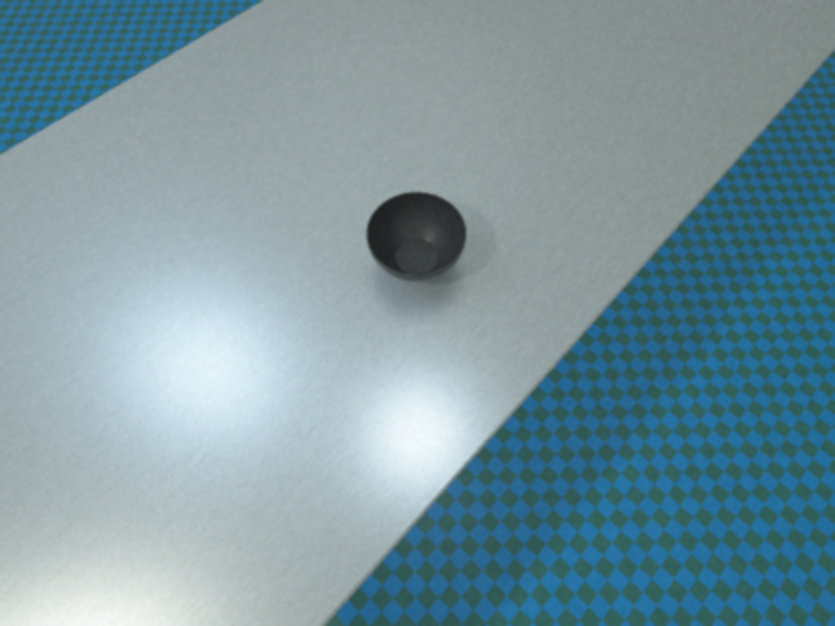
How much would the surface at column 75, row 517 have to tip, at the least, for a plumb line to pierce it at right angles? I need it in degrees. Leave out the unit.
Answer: 0
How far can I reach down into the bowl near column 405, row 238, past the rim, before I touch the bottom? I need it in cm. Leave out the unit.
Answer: 4.2
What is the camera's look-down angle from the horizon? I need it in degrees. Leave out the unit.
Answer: 65
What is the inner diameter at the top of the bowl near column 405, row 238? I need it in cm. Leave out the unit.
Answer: 9.1
